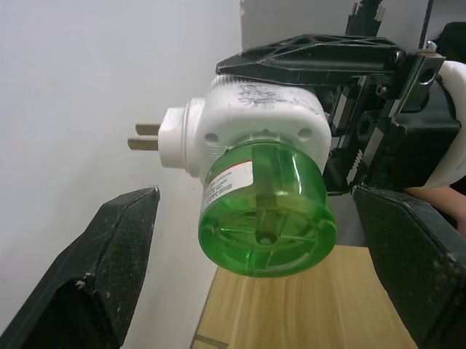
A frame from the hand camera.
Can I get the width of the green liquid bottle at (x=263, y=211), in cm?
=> Approx. 4 centimeters
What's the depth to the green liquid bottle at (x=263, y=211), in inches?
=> Approx. 3 inches
